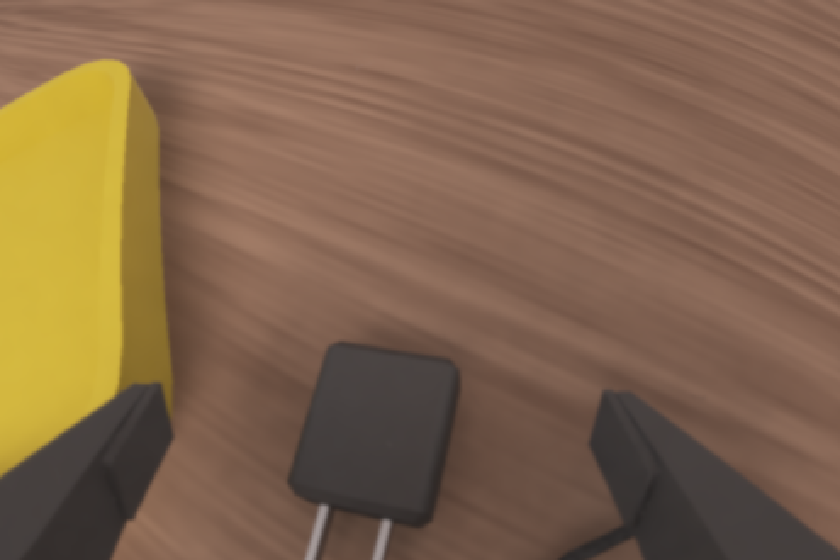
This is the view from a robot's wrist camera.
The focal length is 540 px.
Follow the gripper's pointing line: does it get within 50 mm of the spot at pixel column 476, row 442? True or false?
true
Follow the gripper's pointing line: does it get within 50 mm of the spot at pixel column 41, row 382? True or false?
false
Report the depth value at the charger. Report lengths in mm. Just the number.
99
